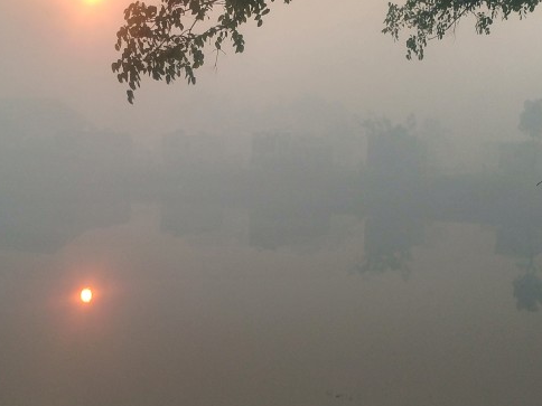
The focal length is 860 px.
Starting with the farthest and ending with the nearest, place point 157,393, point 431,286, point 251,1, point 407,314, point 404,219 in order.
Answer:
point 404,219 > point 431,286 > point 407,314 > point 157,393 > point 251,1

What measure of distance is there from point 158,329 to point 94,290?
6.44 m

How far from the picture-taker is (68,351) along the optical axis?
2035cm

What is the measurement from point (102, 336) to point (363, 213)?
162ft

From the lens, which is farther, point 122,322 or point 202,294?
point 202,294

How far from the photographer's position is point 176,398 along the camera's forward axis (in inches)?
664

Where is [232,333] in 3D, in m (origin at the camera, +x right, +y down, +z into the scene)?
(-1.07, 3.55, 23.42)

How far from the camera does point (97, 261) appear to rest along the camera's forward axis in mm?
36246

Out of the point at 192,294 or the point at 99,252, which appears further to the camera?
the point at 99,252

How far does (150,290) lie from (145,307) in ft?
10.2

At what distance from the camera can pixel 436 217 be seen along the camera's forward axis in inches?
2639

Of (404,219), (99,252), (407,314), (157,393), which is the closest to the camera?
(157,393)

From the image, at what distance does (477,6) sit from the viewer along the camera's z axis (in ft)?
47.8

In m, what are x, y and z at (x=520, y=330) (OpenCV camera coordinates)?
(7.13, 3.67, 25.79)

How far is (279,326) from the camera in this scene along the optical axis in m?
24.8

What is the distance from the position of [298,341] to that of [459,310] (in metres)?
7.83

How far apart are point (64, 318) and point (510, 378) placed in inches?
476

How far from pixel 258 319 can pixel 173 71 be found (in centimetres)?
1536

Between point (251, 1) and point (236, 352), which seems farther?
point (236, 352)

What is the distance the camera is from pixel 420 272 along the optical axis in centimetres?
3723

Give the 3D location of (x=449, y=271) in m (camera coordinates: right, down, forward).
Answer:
(7.58, 2.91, 37.93)

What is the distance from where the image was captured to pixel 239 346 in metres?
22.1

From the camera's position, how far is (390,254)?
43.7 meters
